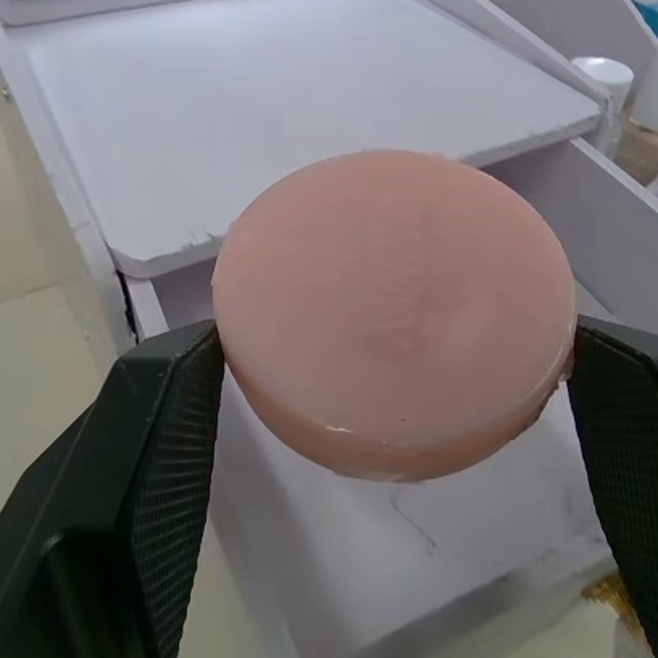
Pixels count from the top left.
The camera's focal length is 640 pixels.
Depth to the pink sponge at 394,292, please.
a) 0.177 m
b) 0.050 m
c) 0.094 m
c

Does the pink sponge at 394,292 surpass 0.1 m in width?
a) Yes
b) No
b

